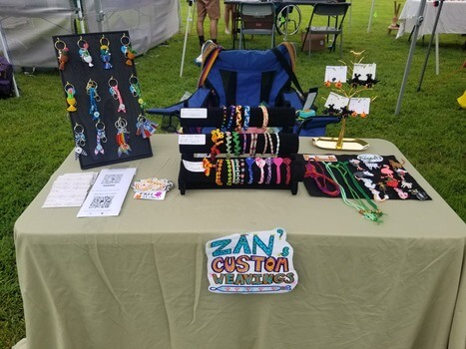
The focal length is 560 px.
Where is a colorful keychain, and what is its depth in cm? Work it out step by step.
Position in the image: (93, 99)
Edge pixels: (90, 79), (97, 120)
Apparent span = sqrt((97 - 90)^2 + (120 - 79)^2) = 42 px
Physical span ≈ 15.0 cm
Distance = focal length * physical span / apparent span = 560 * 15.0 / 42 = 200.0 cm
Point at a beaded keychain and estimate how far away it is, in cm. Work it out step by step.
Position in the image: (122, 137)
Edge pixels: (120, 117), (124, 153)
Apparent span = sqrt((124 - 120)^2 + (153 - 117)^2) = 36 px
Physical span ≈ 13.4 cm
Distance = focal length * physical span / apparent span = 560 * 13.4 / 36 = 208.4 cm
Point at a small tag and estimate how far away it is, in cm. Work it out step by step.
Position in the image: (150, 195)
Edge pixels: (133, 196), (166, 192)
Apparent span = sqrt((166 - 133)^2 + (196 - 192)^2) = 33 px
Physical span ≈ 11.0 cm
Distance = focal length * physical span / apparent span = 560 * 11.0 / 33 = 186.7 cm
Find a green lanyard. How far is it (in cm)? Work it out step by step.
Position in the image: (354, 192)
Edge pixels: (330, 163), (379, 222)
Apparent span = sqrt((379 - 330)^2 + (222 - 163)^2) = 77 px
Physical span ≈ 25.1 cm
Distance = focal length * physical span / apparent span = 560 * 25.1 / 77 = 182.5 cm
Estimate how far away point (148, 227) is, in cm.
170.9
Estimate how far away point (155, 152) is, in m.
2.167
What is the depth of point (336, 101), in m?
2.186
